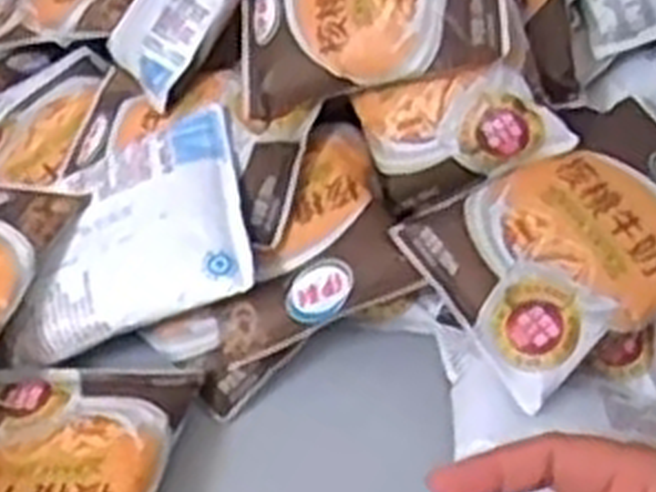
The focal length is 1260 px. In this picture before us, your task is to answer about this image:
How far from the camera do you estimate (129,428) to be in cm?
52.1

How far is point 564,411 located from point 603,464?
0.264ft

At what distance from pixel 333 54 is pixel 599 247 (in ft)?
0.486

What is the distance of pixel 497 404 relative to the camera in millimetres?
506

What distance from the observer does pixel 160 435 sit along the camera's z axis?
1.702 ft

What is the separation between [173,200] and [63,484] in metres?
0.135

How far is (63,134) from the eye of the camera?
651mm

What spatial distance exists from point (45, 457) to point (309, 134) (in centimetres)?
18.4

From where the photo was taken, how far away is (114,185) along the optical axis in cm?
58.5

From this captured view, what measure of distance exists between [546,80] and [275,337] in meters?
0.167

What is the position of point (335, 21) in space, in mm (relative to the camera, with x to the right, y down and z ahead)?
(3, -101, 566)

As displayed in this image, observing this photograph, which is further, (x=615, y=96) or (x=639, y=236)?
(x=615, y=96)

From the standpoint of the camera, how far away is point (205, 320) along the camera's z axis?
1.852 feet

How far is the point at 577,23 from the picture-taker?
588 millimetres

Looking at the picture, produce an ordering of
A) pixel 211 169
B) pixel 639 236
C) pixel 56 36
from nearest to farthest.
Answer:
pixel 639 236, pixel 211 169, pixel 56 36

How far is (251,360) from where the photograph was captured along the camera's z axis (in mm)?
554

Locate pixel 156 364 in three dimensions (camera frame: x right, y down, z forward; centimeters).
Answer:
(-7.5, 5.1, 56.6)

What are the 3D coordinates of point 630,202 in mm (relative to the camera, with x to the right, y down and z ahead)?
(128, -18, 527)

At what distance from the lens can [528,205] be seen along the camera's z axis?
535 millimetres

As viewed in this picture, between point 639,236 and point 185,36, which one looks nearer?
point 639,236

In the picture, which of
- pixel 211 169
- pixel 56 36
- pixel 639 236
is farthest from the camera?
pixel 56 36

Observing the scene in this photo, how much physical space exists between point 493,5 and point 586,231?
10.7 cm

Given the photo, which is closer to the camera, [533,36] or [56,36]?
[533,36]
